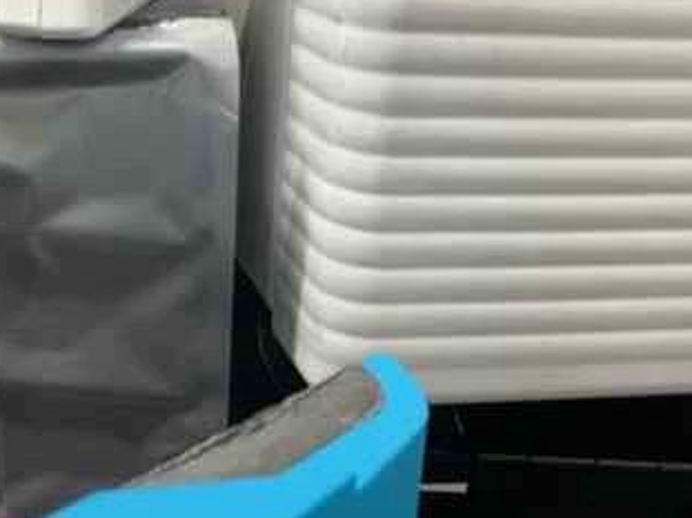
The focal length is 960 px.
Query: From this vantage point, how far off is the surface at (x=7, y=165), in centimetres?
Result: Estimated at 18.3 cm.
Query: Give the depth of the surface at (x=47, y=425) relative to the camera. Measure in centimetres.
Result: Estimated at 20.3 cm.
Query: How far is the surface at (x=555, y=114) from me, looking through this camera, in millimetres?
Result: About 184 mm from the camera.
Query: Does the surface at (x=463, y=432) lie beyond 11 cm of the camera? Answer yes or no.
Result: yes
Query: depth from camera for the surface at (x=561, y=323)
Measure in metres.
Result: Close to 0.196 m.
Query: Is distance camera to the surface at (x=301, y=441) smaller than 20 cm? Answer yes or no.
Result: yes
